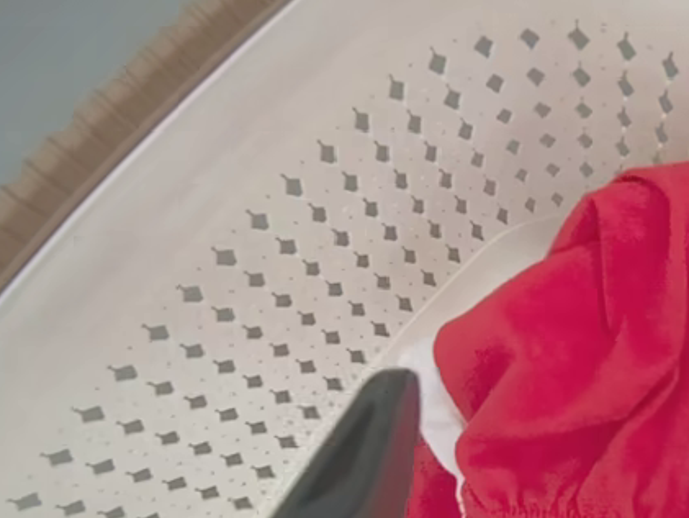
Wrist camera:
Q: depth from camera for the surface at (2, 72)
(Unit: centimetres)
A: roughly 38.9 cm
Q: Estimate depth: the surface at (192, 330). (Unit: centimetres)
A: roughly 21.6 cm
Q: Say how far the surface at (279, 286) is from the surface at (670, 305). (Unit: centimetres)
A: roughly 10.6 cm
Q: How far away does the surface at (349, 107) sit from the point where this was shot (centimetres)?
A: roughly 20.3 cm
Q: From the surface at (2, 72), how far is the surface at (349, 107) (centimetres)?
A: roughly 23.6 cm
